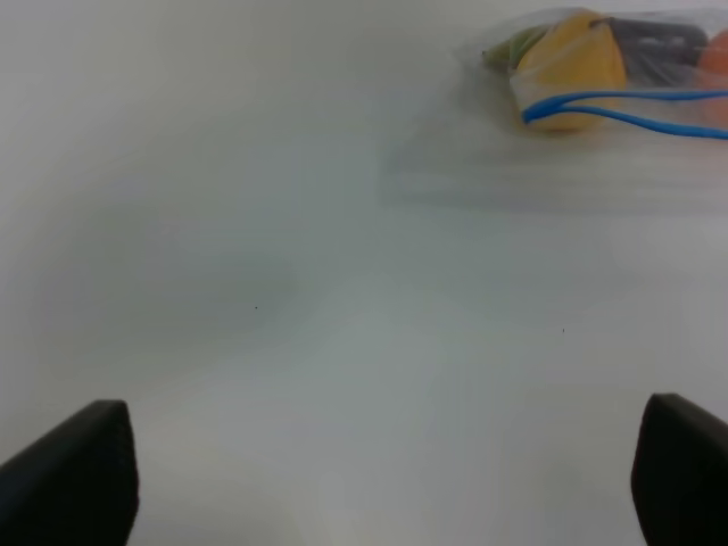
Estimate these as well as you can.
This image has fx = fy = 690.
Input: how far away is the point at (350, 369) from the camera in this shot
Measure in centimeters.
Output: Approximately 33.4 centimeters
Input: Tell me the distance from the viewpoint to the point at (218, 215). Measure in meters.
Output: Approximately 0.400 meters
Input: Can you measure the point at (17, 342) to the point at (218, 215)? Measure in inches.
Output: Approximately 4.9 inches
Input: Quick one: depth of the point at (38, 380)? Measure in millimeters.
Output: Approximately 332 millimeters
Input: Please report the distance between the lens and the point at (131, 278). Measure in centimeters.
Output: Approximately 37.1 centimeters
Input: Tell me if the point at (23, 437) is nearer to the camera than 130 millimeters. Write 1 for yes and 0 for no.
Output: 0
